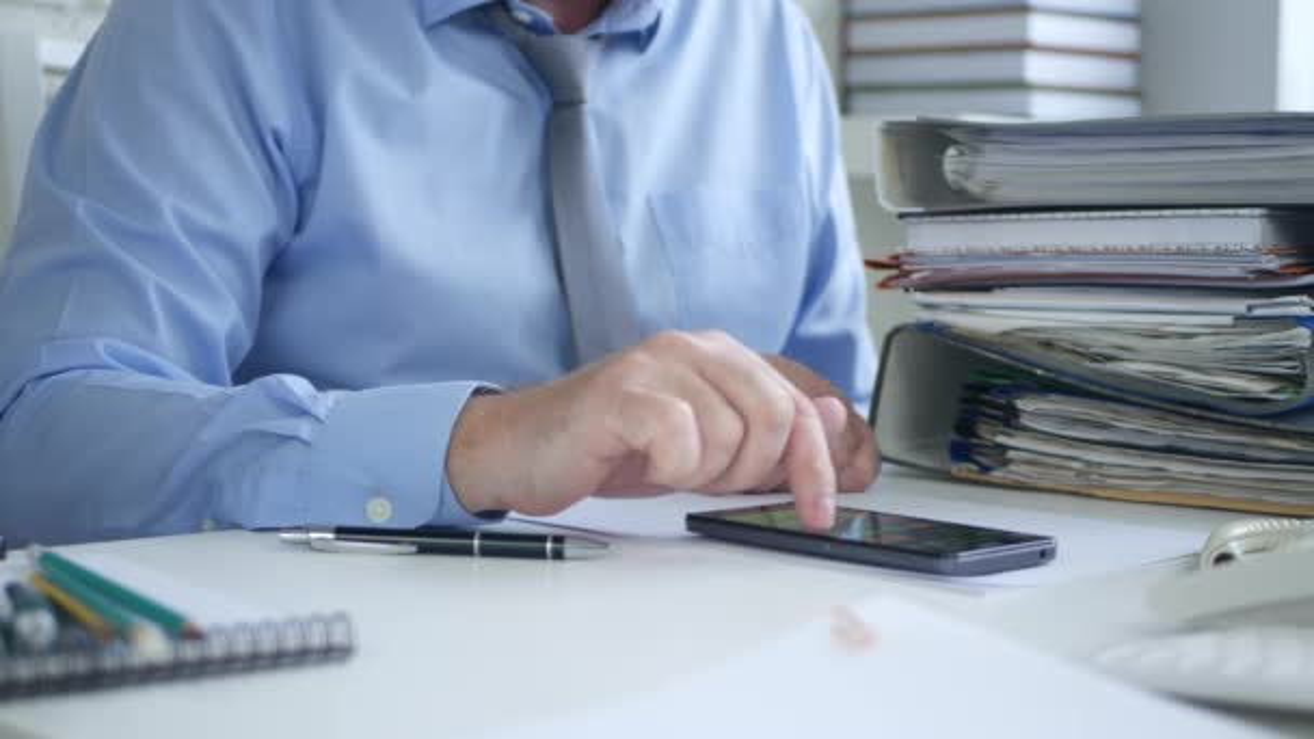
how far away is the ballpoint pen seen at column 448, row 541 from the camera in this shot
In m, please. 1.079 metres
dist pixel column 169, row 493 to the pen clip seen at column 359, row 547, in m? 0.172 metres
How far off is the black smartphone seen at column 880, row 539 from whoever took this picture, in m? 1.081 metres
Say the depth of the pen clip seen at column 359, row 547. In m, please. 1.082 metres
